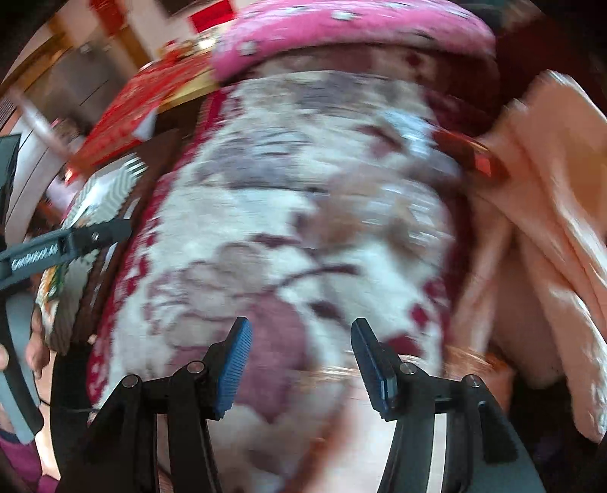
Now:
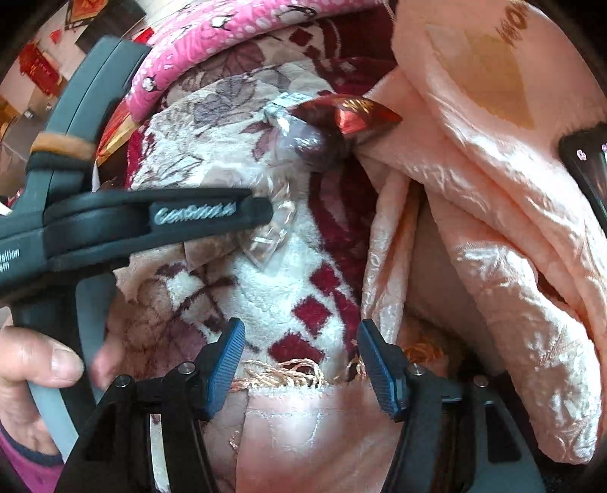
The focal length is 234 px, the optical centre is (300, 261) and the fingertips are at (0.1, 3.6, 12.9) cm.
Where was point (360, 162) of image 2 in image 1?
[468, 197]
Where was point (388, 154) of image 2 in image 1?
[505, 205]
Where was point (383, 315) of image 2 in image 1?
[474, 329]
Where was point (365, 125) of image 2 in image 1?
[490, 173]
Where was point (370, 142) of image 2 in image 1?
[480, 184]
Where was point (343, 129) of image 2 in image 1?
[478, 171]
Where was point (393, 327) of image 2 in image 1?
[483, 338]
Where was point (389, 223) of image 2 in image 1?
[492, 257]
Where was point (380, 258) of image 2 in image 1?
[480, 282]
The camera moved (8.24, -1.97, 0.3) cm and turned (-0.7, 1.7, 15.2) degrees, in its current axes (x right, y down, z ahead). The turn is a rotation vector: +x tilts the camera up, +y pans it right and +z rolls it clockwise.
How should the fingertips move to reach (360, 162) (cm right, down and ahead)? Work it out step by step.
Same point in image 1: (468, 197)
Lens distortion: too large to triangulate
Depth by eye ≈ 16.8 cm
Right of the camera ≈ 4.8 cm
Down from the camera ≈ -7.8 cm
Offset = (right, down, depth) − fingertips = (4.8, -7.8, 16.8) − (0.1, 3.6, 12.9) = (4.7, -11.4, 3.9) cm
Between the fingers? no
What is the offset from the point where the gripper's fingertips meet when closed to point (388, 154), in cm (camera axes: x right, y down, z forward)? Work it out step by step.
Same point in image 1: (505, 205)
Lens distortion: too large to triangulate
Depth by eye ≈ 12.3 cm
Right of the camera ≈ 5.4 cm
Down from the camera ≈ -6.5 cm
Offset = (right, down, depth) − fingertips = (5.4, -6.5, 12.3) − (0.1, 3.6, 12.9) = (5.3, -10.1, -0.6) cm
Between the fingers? no
